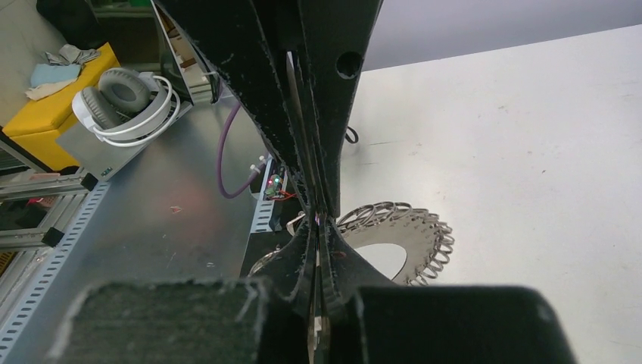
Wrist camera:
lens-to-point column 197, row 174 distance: 60 centimetres
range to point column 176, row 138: 69 centimetres
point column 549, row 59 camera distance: 55 centimetres
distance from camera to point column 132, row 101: 74 centimetres
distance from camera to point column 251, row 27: 8 centimetres
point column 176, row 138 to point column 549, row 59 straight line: 72 centimetres
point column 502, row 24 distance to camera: 61 centimetres
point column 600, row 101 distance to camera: 47 centimetres
